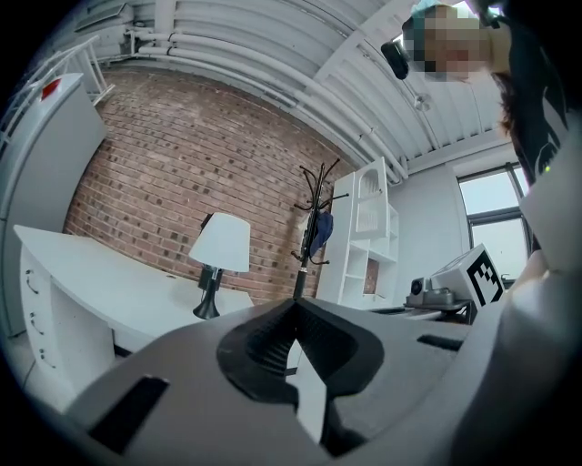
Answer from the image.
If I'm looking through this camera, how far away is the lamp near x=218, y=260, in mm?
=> 365
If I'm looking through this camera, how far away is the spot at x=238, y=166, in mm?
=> 963
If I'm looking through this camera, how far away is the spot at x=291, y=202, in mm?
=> 1147
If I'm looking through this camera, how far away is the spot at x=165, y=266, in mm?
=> 668
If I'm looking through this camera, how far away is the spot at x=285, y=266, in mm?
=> 1055
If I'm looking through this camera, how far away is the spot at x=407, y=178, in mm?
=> 1723
